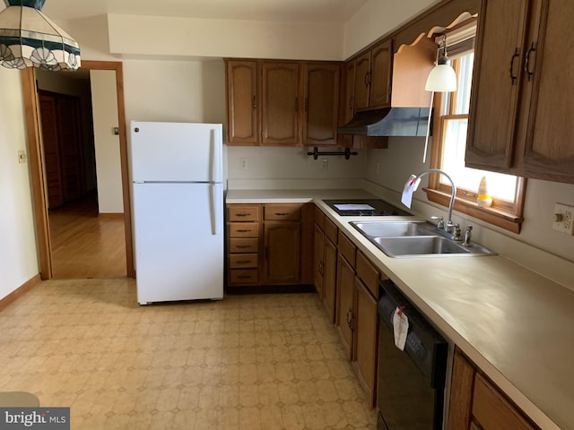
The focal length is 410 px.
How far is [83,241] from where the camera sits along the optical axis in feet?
17.4

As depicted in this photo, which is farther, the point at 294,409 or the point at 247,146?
the point at 247,146

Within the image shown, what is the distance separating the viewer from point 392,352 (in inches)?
68.2

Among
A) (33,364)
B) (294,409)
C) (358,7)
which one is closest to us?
(294,409)

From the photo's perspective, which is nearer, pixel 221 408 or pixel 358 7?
pixel 221 408

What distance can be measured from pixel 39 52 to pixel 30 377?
74.4 inches

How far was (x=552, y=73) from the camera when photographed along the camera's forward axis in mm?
1218

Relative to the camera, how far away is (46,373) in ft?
8.18

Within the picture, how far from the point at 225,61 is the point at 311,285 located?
6.93 feet

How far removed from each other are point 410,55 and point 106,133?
17.0ft

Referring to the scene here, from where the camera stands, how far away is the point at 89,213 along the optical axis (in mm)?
6934

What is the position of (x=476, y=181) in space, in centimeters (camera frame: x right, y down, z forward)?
(105, -19, 229)

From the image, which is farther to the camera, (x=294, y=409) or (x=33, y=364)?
(x=33, y=364)

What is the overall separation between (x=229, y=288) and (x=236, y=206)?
769 mm

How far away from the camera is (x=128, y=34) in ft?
11.2

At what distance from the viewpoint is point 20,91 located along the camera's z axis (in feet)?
11.8

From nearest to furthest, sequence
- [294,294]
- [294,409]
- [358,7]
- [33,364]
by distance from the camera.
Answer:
[294,409] → [33,364] → [358,7] → [294,294]

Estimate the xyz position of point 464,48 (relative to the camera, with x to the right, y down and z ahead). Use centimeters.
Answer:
(95, -89, 221)

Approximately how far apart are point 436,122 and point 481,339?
1.77 meters

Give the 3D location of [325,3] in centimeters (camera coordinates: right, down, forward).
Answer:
(28, -155, 302)

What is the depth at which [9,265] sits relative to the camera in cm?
346

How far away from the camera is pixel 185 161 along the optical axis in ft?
10.7

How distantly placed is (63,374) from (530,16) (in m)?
2.89
